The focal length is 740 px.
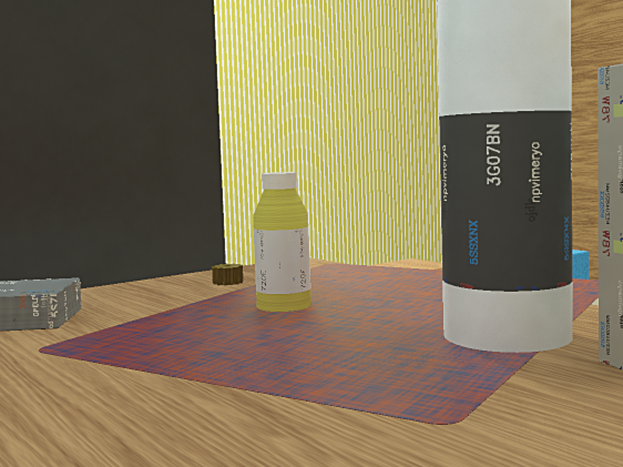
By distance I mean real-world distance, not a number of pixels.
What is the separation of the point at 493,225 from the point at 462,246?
0.027 meters

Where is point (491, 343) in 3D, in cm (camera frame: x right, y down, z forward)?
(11.8, 7.2, 48.9)

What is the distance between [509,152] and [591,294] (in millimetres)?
242

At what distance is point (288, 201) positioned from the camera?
62.4cm

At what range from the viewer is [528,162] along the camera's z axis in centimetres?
47.0

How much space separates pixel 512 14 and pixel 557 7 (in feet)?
0.104

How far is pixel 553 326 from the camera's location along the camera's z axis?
1.600ft

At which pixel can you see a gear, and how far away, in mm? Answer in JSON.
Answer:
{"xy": [227, 274], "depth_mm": 760}

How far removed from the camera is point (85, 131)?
3.219 ft

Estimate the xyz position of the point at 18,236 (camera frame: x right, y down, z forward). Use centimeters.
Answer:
(-36.9, 0.4, 94.1)

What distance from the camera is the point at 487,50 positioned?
466 mm

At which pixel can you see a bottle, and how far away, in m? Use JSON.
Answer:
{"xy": [282, 245], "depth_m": 0.621}

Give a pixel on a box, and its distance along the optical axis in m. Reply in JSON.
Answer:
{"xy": [16, 305], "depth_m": 0.593}

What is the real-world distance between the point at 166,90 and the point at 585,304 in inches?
26.05

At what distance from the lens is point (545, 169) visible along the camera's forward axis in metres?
0.473

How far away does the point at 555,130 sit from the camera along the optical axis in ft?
1.556

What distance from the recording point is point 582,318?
568 millimetres
